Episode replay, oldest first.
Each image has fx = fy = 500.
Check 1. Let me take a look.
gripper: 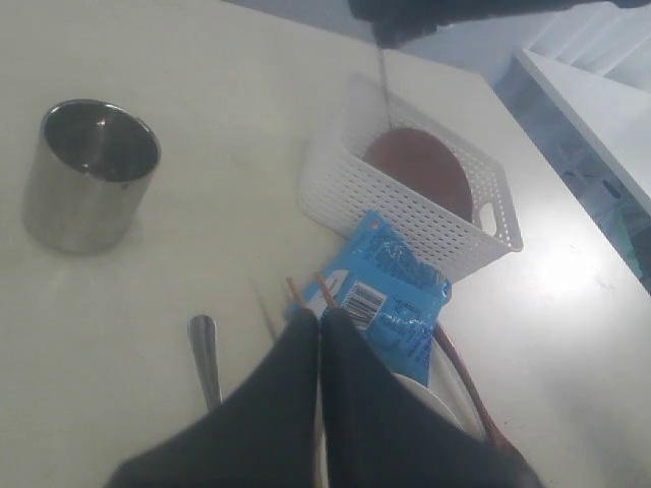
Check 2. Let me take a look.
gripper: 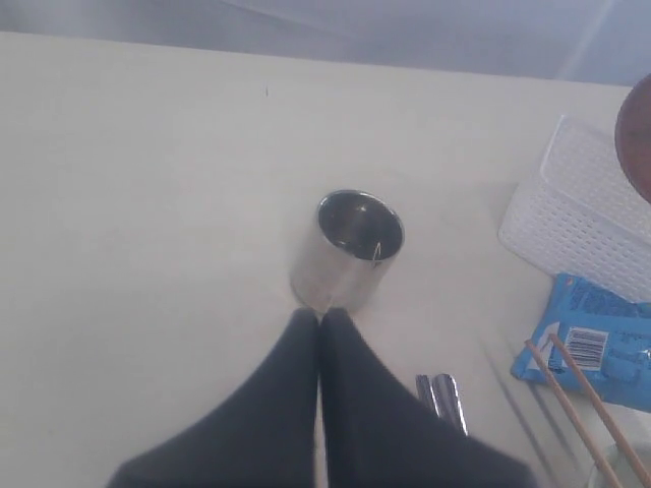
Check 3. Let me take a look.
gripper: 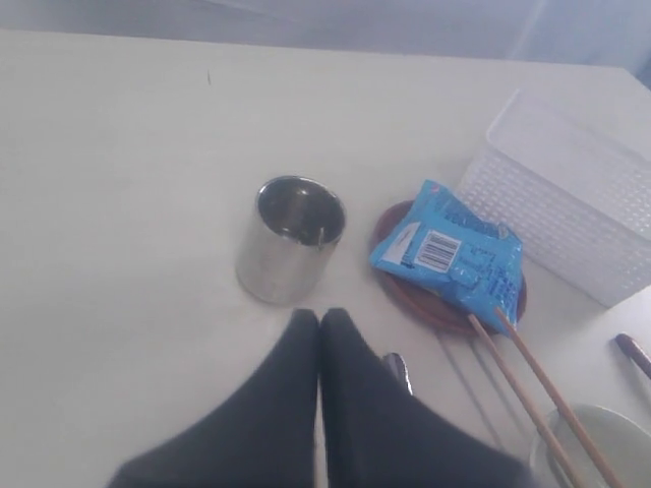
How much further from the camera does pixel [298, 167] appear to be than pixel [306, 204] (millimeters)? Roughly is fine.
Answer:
147 millimeters
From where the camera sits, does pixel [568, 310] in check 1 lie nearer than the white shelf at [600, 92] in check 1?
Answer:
yes
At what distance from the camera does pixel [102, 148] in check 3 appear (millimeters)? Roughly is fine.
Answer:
466 millimeters
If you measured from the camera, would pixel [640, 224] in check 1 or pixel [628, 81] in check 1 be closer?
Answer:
pixel [640, 224] in check 1
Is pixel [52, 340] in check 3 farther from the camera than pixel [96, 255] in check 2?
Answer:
no
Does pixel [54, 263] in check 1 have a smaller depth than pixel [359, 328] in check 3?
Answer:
yes
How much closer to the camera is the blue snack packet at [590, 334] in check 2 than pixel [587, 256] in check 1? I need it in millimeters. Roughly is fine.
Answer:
394 millimeters
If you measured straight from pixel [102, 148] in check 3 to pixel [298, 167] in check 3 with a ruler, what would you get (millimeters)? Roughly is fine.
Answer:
187 millimeters
